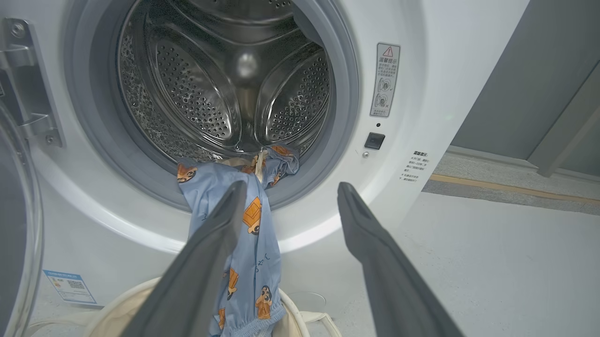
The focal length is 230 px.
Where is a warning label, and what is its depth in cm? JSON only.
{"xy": [386, 79], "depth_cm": 27.1}
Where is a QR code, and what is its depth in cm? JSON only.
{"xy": [76, 285], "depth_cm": 38.5}
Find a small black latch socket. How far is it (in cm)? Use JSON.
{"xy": [375, 140], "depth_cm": 31.4}
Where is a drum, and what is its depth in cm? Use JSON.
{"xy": [234, 84], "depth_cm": 58.0}
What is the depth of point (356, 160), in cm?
32.9
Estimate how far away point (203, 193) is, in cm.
35.5
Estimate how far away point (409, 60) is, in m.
0.256
